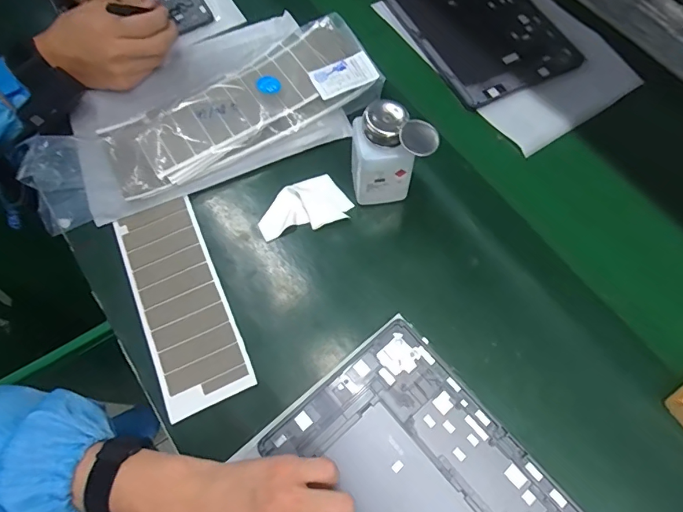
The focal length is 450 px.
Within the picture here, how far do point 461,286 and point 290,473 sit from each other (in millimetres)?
225

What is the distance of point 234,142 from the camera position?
1.568 ft

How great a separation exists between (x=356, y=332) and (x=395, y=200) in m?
0.144

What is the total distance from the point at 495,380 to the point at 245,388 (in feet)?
0.726

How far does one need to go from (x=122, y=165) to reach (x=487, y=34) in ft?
1.515

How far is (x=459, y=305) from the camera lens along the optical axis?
427 millimetres

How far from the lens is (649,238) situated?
0.453m

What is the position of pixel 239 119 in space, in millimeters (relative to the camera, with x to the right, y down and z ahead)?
(-106, -143, 477)

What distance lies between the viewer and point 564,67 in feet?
1.811

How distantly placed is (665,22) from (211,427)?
69.1cm

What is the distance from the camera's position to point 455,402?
0.394m

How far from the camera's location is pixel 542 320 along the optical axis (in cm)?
42.3

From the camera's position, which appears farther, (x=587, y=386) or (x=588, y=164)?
(x=588, y=164)

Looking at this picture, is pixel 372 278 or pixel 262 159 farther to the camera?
pixel 262 159

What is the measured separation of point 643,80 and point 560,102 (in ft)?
0.350

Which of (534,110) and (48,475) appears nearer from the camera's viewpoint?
(48,475)

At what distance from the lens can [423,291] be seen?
1.411 ft

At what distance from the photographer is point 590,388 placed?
0.400 m

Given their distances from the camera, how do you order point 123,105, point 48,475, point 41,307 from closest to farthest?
point 48,475, point 123,105, point 41,307

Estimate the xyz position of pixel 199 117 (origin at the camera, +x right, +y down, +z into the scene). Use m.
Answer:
(-0.147, -0.143, 0.471)

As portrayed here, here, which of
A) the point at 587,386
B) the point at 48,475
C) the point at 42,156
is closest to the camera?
the point at 48,475

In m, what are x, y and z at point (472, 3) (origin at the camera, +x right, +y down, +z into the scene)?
(0.172, -0.334, 0.601)

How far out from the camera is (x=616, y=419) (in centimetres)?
39.0
